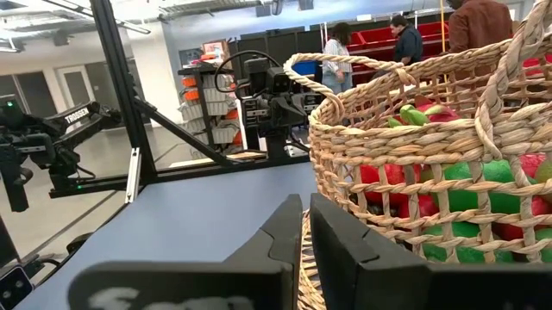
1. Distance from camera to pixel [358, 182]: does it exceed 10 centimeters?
yes
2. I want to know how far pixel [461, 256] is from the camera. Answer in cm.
19.5 centimeters
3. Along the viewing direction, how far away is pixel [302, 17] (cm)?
435.0 centimeters
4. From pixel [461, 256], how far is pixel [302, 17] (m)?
4.732 meters
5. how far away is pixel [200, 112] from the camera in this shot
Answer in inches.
100.1 inches
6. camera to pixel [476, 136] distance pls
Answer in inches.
6.8 inches
